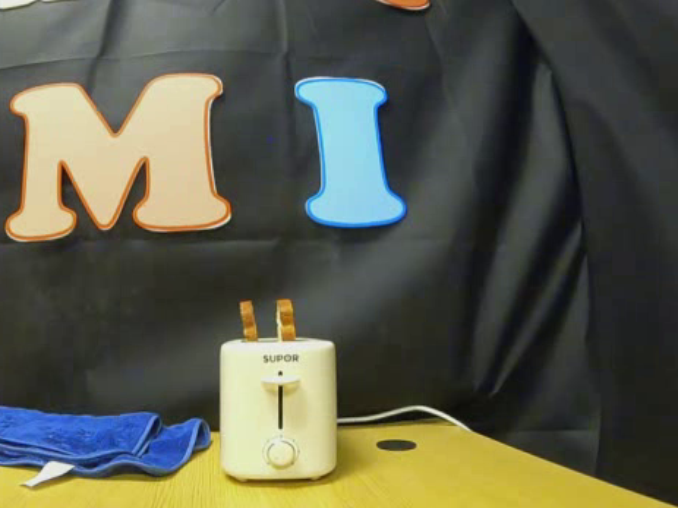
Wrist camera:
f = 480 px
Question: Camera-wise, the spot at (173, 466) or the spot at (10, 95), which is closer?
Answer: spot at (173, 466)

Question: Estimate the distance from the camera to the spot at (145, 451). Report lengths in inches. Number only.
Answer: 19.6

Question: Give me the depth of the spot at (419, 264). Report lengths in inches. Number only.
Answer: 29.0

